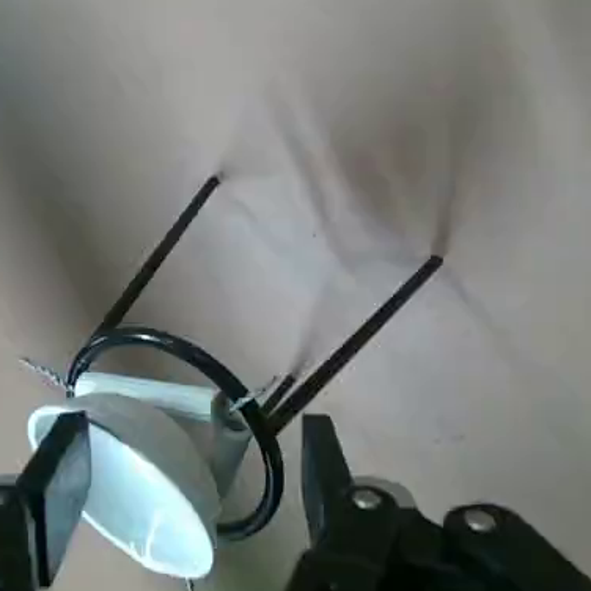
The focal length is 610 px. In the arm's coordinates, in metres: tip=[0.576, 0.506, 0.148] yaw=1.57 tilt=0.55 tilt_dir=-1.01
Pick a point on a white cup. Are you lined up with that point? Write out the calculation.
White cup: at (139, 486)
Spot straight below the gripper: (361, 233)
Gap right in the image ≈ -0.013 m
Gap up in the image ≈ -0.015 m
Image right, in the arm's axes = (cos(yaw), sin(yaw)) = (cos(1.57), sin(1.57)) = (0.001, 1.000)
Image up, in the arm's axes = (-sin(yaw), cos(yaw)) = (-1.000, 0.001)
Move = gap right × image right + gap up × image up = -0.013 × (0.001, 1.000) + (-0.015) × (-1.000, 0.001) = (0.015, -0.013) m
New position = tip + move = (0.576, 0.506) + (0.015, -0.013) = (0.591, 0.493) m
Distance to move = √(0.015² + (-0.013)²) = 0.01985 m
Lined up (within 0.02 m)? 0.01985 < 0.02, so yes
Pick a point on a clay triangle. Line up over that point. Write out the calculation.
Clay triangle: at (142, 392)
Spot straight below the gripper: (361, 233)
Gap right in the image ≈ -0.031 m
Gap up in the image ≈ -0.010 m
Image right, in the arm's axes = (cos(yaw), sin(yaw)) = (cos(1.57), sin(1.57)) = (0.001, 1.000)
Image up, in the arm's axes = (-sin(yaw), cos(yaw)) = (-1.000, 0.001)
Move = gap right × image right + gap up × image up = -0.031 × (0.001, 1.000) + (-0.010) × (-1.000, 0.001) = (0.010, -0.031) m
New position = tip + move = (0.576, 0.506) + (0.010, -0.031) = (0.586, 0.475) m
Distance to move = √(0.010² + (-0.031)²) = 0.033 m
Already lined up (within 0.02 m)? 0.033 ≥ 0.02, so no
